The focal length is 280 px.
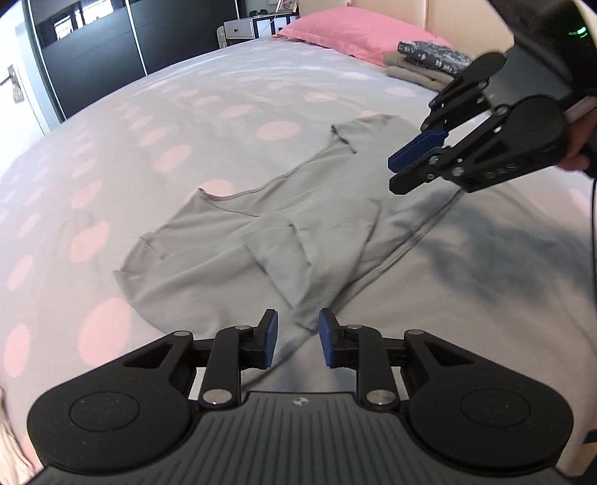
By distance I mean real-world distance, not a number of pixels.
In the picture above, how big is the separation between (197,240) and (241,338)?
19.3cm

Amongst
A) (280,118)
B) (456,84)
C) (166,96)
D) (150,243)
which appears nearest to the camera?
(456,84)

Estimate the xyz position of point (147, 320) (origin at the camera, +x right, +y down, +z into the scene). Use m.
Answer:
(-0.137, 0.063, 0.219)

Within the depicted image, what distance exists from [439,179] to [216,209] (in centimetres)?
26.8

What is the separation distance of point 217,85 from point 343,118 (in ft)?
1.478

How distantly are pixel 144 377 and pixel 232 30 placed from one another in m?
2.227

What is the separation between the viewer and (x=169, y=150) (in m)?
0.425

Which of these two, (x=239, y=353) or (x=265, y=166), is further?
(x=265, y=166)

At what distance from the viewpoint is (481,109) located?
16.4 centimetres

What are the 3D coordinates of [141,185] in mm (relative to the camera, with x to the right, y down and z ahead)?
(-236, -97, 361)

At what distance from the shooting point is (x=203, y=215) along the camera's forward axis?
0.291m

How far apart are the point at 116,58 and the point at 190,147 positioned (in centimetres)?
202.9

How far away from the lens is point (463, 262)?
234 mm

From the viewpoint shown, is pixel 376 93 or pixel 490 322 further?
pixel 376 93

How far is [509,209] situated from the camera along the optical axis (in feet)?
0.910

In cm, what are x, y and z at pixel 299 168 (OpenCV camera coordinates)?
(-0.1, -10.4, 34.1)

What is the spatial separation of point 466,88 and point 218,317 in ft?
0.894

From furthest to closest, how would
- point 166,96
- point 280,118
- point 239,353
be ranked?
point 166,96 > point 280,118 > point 239,353

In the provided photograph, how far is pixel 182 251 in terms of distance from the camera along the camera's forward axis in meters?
0.252

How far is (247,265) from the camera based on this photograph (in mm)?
239

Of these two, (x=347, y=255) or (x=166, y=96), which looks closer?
(x=347, y=255)

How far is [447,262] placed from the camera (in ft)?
0.772

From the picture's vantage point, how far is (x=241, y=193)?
0.313 metres
